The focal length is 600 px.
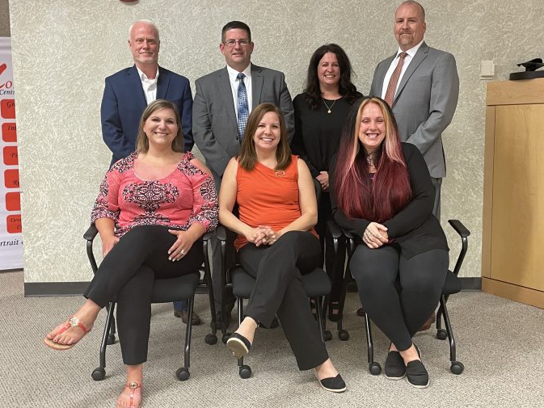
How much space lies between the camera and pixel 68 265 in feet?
14.1

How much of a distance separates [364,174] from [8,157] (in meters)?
3.21

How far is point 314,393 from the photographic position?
8.76 ft

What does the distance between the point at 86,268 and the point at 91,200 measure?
49 cm

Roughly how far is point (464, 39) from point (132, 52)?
7.34ft

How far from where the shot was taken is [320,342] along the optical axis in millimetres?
2715

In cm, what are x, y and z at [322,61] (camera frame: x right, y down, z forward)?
(30, -86, 363)

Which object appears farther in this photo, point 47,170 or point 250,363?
point 47,170

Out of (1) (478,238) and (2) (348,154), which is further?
(1) (478,238)

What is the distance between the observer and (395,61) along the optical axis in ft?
11.9

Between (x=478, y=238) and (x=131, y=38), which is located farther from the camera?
(x=478, y=238)

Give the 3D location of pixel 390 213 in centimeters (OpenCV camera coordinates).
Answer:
(59, 5, 299)

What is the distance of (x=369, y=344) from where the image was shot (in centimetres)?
290

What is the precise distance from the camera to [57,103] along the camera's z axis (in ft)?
13.5

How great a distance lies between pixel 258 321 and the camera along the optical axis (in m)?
2.61

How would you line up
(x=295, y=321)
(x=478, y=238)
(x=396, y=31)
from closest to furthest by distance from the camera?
(x=295, y=321)
(x=396, y=31)
(x=478, y=238)

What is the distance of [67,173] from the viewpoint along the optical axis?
165 inches

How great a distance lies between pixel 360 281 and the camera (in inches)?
110

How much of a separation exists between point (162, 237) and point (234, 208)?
0.54 m

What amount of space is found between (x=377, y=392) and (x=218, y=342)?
100 centimetres

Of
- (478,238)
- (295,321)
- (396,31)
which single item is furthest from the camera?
(478,238)

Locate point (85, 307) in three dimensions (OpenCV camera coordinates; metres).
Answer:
(-0.81, 0.45, 2.60)

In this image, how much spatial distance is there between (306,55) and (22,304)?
259cm
